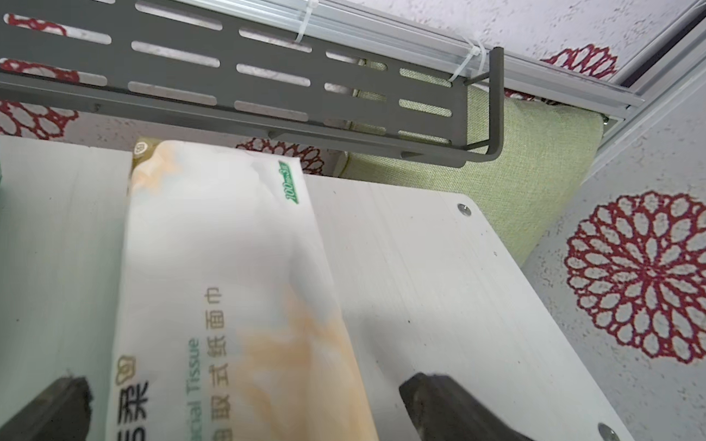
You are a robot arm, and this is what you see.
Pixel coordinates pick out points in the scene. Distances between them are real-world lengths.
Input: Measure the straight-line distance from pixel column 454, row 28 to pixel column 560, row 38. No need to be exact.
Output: 13 cm
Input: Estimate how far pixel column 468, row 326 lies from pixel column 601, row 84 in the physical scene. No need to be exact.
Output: 39 cm
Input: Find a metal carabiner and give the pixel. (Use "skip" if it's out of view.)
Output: skip
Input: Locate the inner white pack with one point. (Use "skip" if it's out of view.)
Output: column 230, row 307
